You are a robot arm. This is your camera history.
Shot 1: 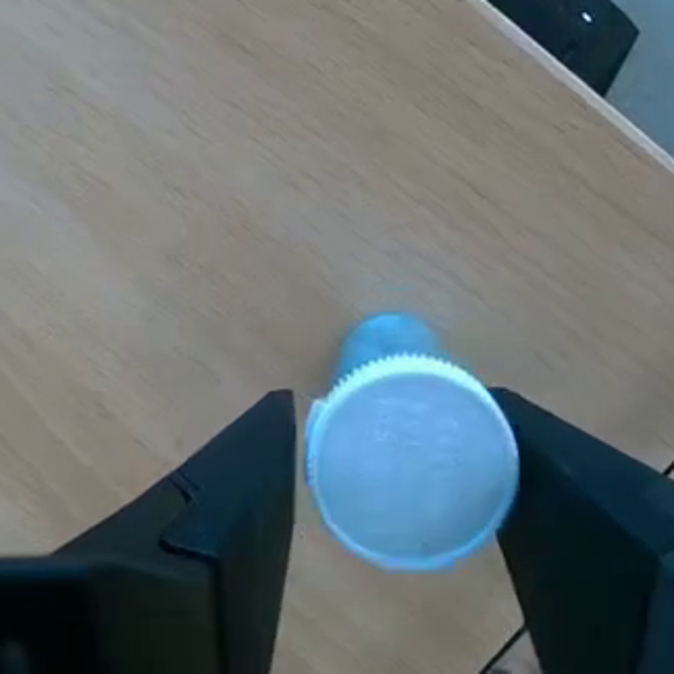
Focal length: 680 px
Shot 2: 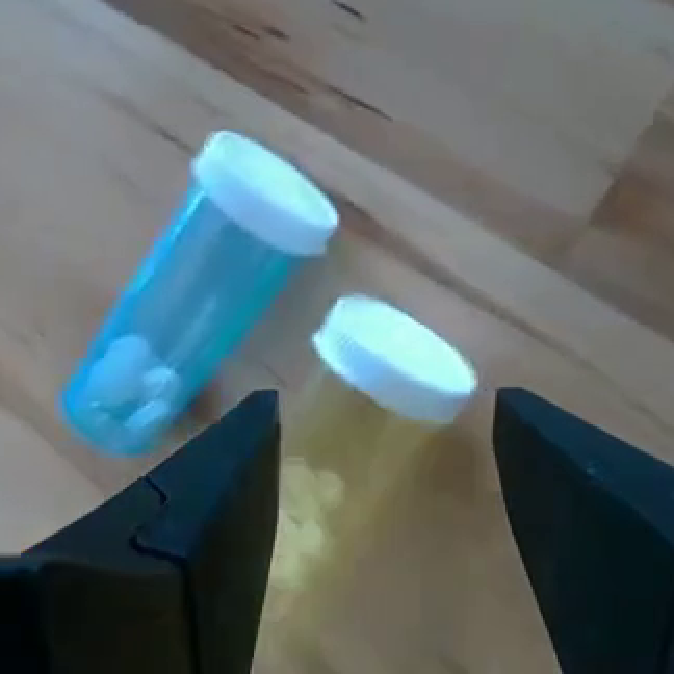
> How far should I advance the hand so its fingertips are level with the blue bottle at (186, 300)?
0.019 m.
